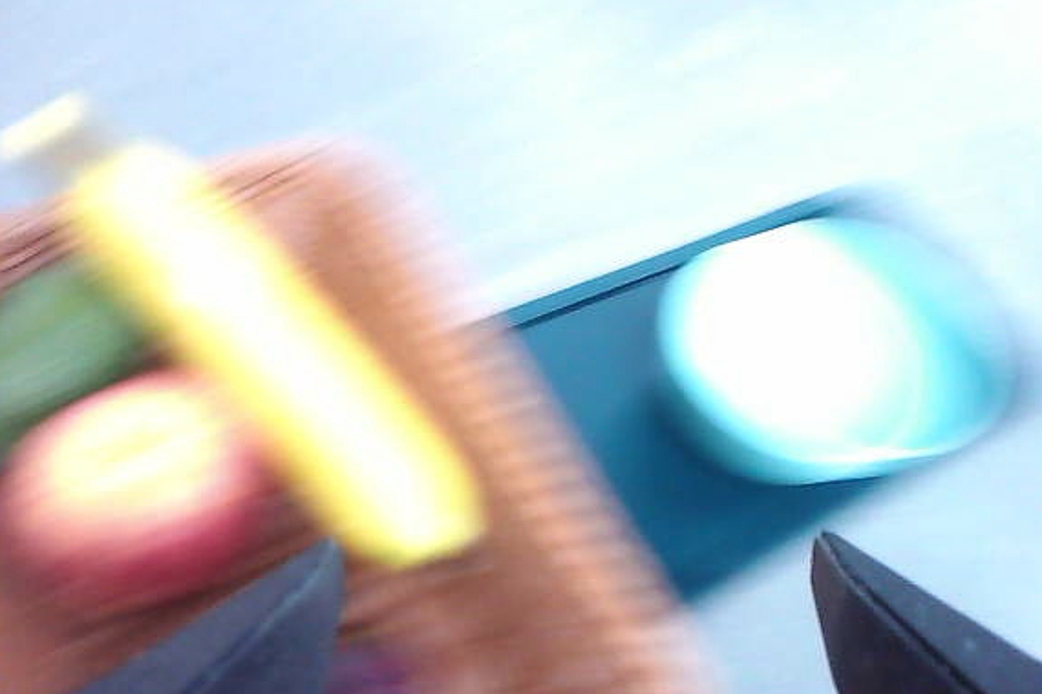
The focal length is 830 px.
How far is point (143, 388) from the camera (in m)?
0.261
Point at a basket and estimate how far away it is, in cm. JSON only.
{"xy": [543, 638], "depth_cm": 28.7}
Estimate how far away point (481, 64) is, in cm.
50.4
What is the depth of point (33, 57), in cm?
43.9
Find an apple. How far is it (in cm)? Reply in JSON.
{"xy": [130, 497], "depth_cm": 23.9}
